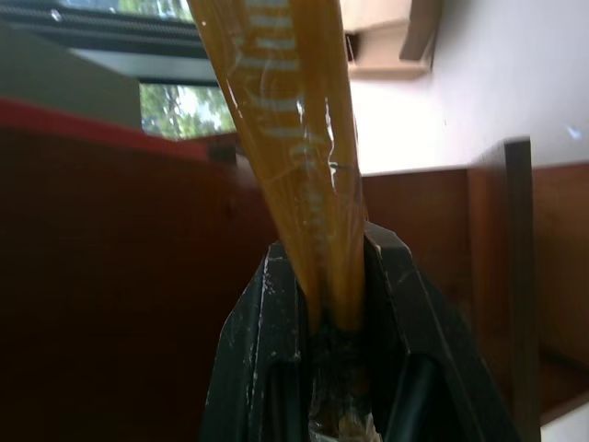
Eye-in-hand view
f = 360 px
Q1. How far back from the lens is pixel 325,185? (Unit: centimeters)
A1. 6.0 cm

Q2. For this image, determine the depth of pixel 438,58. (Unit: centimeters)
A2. 34.0 cm

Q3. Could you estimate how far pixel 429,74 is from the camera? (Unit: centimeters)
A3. 35.2 cm

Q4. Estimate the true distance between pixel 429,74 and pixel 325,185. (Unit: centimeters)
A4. 34.7 cm

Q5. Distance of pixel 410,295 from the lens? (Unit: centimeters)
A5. 6.1 cm

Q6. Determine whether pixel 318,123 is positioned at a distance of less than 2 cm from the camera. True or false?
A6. False

